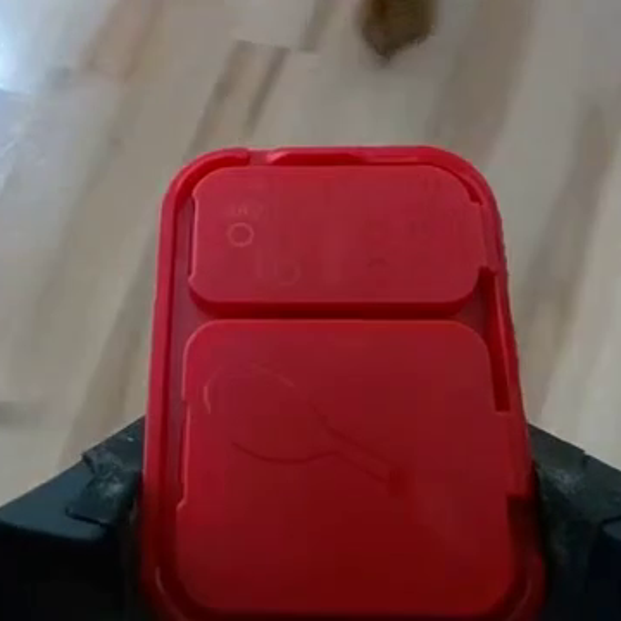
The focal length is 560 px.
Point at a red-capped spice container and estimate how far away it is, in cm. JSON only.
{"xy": [333, 370], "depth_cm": 7.1}
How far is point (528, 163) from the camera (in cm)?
23.1
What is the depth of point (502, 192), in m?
0.231
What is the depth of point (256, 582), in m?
0.064
